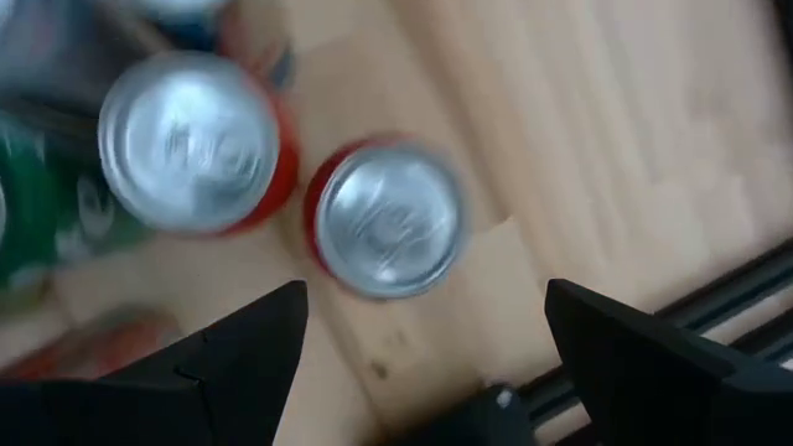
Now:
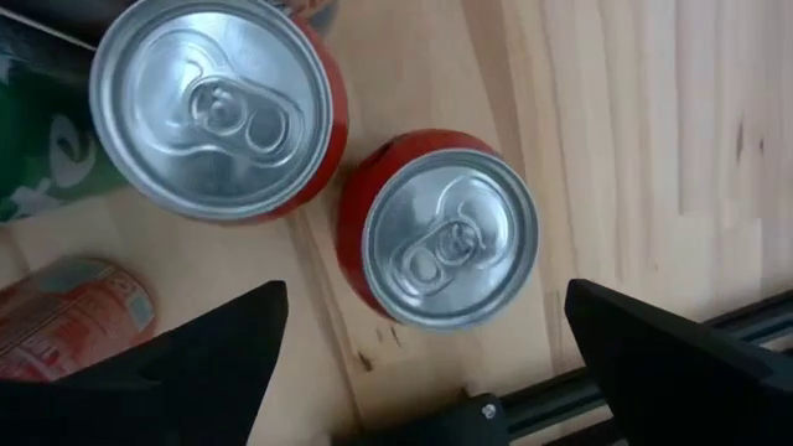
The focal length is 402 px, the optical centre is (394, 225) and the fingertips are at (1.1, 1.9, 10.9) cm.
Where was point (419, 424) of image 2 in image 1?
[439, 420]
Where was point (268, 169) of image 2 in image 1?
[236, 186]
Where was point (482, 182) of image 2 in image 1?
[410, 167]
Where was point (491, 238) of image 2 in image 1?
[428, 210]
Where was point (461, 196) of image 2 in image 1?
[395, 181]
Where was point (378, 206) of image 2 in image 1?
[328, 200]
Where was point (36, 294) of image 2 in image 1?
[82, 343]
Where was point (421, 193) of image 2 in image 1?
[362, 185]
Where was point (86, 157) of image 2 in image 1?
[107, 212]
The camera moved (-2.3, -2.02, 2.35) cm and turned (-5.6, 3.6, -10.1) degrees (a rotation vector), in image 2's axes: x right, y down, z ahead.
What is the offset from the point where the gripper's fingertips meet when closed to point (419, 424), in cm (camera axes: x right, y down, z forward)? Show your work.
In image 1: (439, 420)
Lens distortion: small
Without the rotation = (439, 420) rotated by (5.6, -3.6, 10.1) degrees = (382, 376)
Shift in y = 376 - 424 = -48 px
Pixels from centre = 376 - 225 = 151 px
Depth = (focal length × move down - pixels from centre × move ahead) / shift = (402 × (-2.02) - 151 × 2.35) / (-48) = (-812.04 - 354.85) / (-48) = -1166.89 / (-48) = 24.3 cm
Right of the camera = (x - centre x) × depth / focal length = (419 - 394) × 24.3 / 402 = 1.5 cm
Down from the camera = (y - centre y) × depth / focal length = (424 - 225) × 24.3 / 402 = 12.0 cm
From the fingertips = (right, down, depth) - fingertips = (1.5, 12.0, 24.3) - (1.1, 1.9, 10.9) = (0.4, 10.1, 13.4) cm
Is that point where the fingertips would close? no
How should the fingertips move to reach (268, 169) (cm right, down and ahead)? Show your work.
In image 1: (236, 186)
Lens distortion: small
Without the rotation = (236, 186) rotated by (5.6, -3.6, 10.1) degrees = (216, 114)
Shift in y = 114 - 169 = -55 px
Pixels from centre = 114 - 225 = -111 px
Depth = (focal length × move down - pixels from centre × move ahead) / shift = (402 × (-2.02) - (-111) × 2.35) / (-55) = (-812.04 - (-260.85)) / (-55) = -551.19 / (-55) = 10.0 cm
Right of the camera = (x - centre x) × depth / focal length = (268 - 394) × 10.0 / 402 = -3.1 cm
Down from the camera = (y - centre y) × depth / focal length = (169 - 225) × 10.0 / 402 = -1.4 cm
From the fingertips = (right, down, depth) - fingertips = (-3.1, -1.4, 10.0) - (1.1, 1.9, 10.9) = (-4.2, -3.3, -0.9) cm
Is that point where the fingertips would close? no
